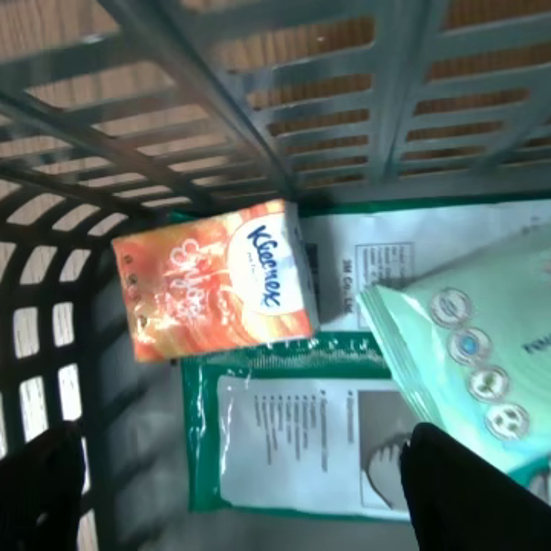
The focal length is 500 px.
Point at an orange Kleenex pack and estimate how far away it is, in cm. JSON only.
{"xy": [216, 283], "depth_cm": 18.7}
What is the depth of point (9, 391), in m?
0.191
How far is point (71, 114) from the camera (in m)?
0.103
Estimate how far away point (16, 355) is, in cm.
19.5
